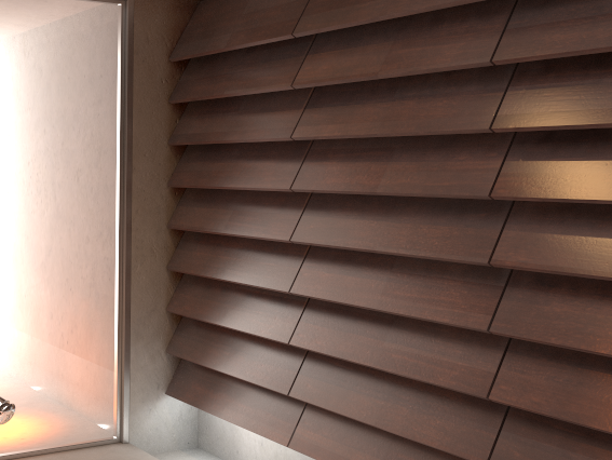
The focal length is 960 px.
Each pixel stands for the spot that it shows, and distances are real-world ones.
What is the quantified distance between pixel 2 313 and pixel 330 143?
1.57 metres

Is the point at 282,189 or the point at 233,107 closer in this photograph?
the point at 282,189

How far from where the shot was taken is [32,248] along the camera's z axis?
4000 mm

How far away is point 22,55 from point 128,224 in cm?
87

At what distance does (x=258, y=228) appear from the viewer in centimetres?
373

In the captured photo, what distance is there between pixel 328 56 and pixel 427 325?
1023 millimetres

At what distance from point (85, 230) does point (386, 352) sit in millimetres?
1618

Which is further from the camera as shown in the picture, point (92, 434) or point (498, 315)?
point (92, 434)

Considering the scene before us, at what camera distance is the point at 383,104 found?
3169mm

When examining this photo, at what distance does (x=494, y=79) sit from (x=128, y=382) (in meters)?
2.28

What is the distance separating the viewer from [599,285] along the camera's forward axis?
2.54m

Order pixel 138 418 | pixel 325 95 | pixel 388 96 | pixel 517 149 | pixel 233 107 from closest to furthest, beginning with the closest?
1. pixel 517 149
2. pixel 388 96
3. pixel 325 95
4. pixel 233 107
5. pixel 138 418

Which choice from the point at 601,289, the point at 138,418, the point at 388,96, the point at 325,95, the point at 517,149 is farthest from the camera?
the point at 138,418

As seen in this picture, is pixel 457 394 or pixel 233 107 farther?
pixel 233 107

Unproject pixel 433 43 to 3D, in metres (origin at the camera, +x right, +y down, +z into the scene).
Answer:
(0.39, -0.58, 2.96)

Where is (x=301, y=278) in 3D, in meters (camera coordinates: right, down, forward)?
(-0.02, 0.17, 3.53)

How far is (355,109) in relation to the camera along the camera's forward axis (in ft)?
10.8

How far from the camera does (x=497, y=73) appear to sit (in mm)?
2811

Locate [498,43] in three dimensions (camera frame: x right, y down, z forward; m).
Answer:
(0.54, -0.53, 2.72)

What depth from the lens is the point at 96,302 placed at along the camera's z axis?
419cm

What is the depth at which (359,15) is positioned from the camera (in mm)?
3181

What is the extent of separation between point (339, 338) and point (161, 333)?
49.6 inches

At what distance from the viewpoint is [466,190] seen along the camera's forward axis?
9.20 ft
